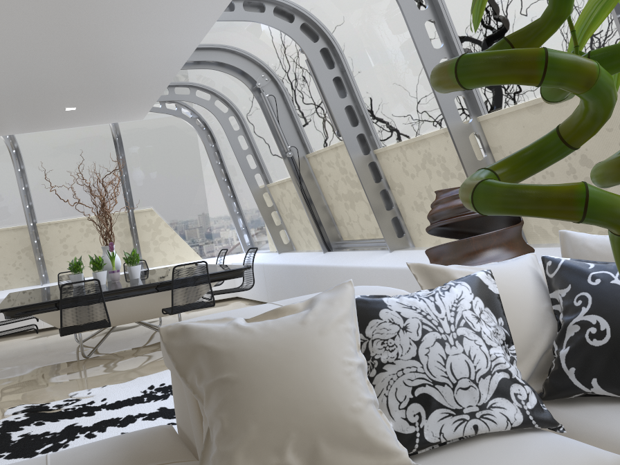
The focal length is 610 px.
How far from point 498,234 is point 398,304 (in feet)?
5.97

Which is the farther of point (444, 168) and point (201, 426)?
point (444, 168)

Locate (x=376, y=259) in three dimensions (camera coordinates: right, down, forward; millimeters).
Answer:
(653, 263, 6076)

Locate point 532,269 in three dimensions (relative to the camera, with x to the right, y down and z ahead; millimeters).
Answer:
(817, 136, 2267)

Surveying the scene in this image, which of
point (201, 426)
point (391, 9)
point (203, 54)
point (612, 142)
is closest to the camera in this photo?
point (201, 426)

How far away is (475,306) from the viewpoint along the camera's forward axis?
191 centimetres

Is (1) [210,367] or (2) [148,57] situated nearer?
(1) [210,367]

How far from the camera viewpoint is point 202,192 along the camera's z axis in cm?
1035

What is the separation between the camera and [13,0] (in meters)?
4.06

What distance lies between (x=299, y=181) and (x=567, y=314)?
5506mm

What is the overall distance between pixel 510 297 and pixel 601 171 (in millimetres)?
1768

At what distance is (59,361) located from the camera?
6795 mm

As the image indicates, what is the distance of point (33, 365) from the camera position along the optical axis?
677cm

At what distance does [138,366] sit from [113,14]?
3220 mm

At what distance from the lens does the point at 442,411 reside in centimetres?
172

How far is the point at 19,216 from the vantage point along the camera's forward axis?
9.84 m

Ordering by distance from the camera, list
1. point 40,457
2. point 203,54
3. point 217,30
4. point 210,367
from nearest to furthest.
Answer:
point 210,367, point 40,457, point 217,30, point 203,54

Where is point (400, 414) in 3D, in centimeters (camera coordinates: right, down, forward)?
(25, 51, 173)

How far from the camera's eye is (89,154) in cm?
980

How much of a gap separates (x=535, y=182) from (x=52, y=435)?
12.1 ft

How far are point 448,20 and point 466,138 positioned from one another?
2.87ft

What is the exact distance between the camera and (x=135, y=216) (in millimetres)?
10153

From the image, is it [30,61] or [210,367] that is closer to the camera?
[210,367]
